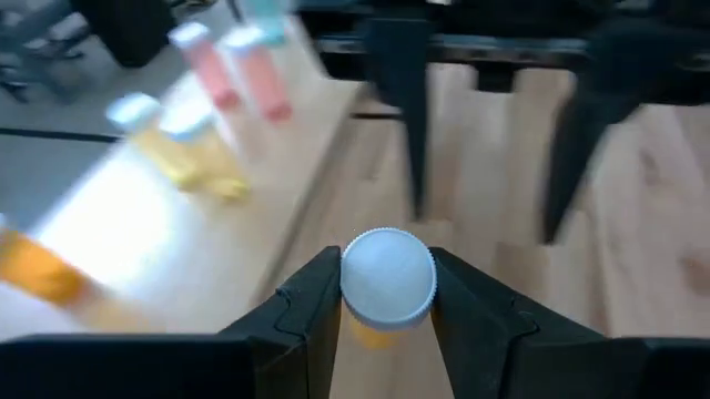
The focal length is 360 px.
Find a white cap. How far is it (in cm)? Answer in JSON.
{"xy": [348, 284], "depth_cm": 9.0}
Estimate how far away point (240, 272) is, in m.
0.191
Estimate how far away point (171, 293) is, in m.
0.193
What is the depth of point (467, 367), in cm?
7.7
